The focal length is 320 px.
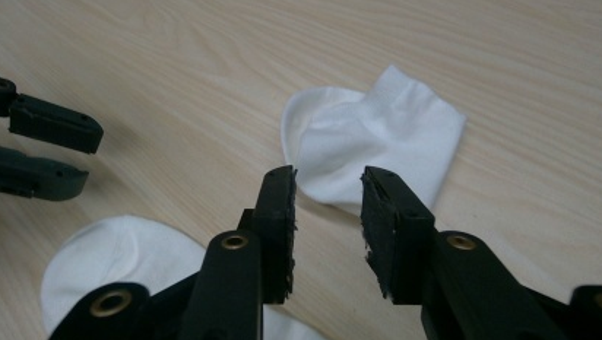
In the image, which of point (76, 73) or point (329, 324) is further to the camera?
point (76, 73)

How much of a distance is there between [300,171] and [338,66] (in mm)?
101

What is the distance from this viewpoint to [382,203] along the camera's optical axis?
0.082 metres

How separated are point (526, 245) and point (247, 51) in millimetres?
219

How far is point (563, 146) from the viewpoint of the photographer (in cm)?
18.6

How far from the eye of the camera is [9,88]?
16.6cm

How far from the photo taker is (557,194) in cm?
17.3

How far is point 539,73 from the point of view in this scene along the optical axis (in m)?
0.213

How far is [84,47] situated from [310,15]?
0.623 ft

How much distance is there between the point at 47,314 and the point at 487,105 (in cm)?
27.8

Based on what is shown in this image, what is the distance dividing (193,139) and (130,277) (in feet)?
0.297

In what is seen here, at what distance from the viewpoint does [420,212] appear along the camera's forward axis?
0.246 feet

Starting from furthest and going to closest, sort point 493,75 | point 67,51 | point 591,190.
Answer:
1. point 67,51
2. point 493,75
3. point 591,190

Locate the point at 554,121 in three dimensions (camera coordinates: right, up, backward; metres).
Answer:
(0.156, 0.030, -0.195)

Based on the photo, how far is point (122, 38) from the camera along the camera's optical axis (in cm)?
26.3

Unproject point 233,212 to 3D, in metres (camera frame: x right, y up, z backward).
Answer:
(-0.039, -0.024, -0.182)

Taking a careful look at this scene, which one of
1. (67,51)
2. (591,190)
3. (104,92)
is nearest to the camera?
(591,190)

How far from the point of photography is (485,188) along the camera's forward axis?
177mm

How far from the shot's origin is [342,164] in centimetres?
17.4

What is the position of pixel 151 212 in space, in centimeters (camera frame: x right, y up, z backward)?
(-8.8, -2.5, -18.6)

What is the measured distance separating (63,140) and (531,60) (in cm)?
30.0

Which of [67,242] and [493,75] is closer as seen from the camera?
[67,242]
